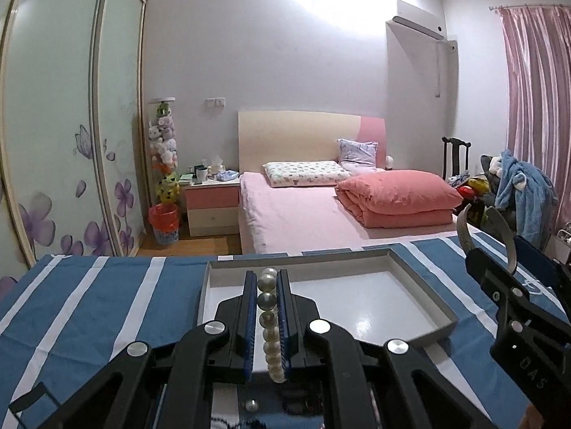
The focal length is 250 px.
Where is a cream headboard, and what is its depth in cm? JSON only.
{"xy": [268, 136], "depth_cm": 213.9}
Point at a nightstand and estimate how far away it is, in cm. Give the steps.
Location: (211, 202)
Endpoints: (210, 179), (213, 234)
Apparent span = sqrt((213 - 210)^2 + (234 - 179)^2) = 55 px
True span ≈ 46.1 cm
Depth = focal length * true span / apparent span = 250 * 46.1 / 55 = 209.5 cm
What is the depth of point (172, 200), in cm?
204.1
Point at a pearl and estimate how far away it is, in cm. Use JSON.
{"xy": [266, 300], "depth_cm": 11.4}
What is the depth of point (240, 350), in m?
0.07
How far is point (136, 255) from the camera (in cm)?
179.2
